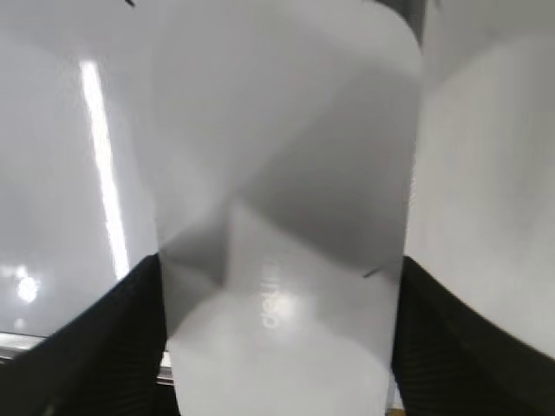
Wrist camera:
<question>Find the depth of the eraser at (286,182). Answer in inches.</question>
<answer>3.8</answer>
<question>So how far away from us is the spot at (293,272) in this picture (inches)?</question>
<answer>4.0</answer>
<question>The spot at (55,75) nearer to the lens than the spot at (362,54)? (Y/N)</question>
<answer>N</answer>
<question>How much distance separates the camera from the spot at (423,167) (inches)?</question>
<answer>7.1</answer>
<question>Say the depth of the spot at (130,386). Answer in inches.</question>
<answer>3.5</answer>
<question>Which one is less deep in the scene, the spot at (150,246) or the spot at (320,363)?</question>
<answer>spot at (320,363)</answer>
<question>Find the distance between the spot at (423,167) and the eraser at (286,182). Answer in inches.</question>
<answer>4.0</answer>
